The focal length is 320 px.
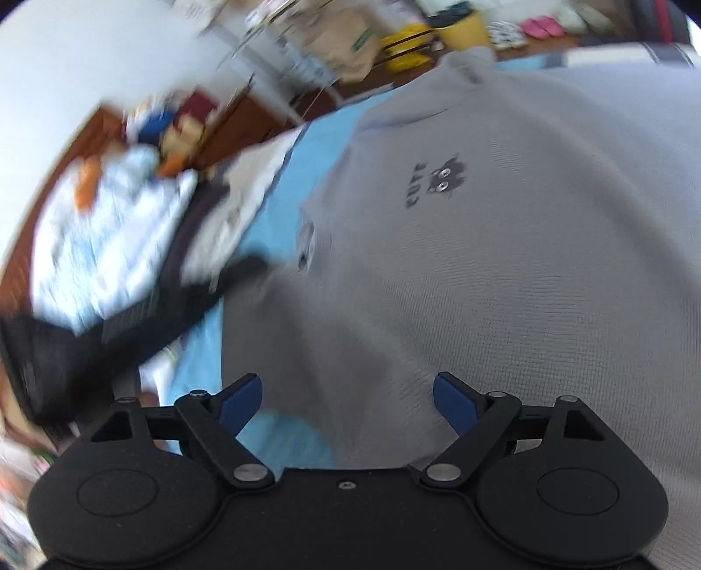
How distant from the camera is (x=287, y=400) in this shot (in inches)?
12.17

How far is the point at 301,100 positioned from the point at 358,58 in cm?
47.6

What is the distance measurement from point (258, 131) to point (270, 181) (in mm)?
835

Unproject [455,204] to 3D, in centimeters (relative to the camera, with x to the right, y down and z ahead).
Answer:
(9.9, -9.4, 27.4)

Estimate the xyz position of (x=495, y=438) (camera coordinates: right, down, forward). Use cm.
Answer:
(3.6, 3.1, 6.8)

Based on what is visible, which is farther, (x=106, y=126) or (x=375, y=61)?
(x=375, y=61)

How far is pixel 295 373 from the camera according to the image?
1.019ft

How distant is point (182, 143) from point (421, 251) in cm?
126.6

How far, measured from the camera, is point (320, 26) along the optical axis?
3.777ft

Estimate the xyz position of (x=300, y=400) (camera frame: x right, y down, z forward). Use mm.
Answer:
(-42, 85, 297)

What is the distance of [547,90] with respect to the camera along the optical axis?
245 mm

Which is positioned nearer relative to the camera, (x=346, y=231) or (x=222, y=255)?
(x=346, y=231)

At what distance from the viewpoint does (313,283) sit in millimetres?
355

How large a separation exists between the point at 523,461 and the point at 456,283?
19.9 cm

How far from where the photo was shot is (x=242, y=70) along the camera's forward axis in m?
1.426

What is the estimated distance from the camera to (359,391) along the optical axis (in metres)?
0.255

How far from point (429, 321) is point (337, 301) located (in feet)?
0.339

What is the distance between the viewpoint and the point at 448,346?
22.6 centimetres

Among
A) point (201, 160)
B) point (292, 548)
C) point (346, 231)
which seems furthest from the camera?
point (201, 160)

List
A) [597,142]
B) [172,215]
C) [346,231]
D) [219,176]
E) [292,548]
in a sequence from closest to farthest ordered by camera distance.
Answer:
[292,548] → [597,142] → [346,231] → [172,215] → [219,176]

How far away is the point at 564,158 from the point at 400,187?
0.583 ft

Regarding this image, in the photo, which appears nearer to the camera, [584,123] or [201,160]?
[584,123]

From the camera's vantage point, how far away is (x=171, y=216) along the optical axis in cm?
51.9
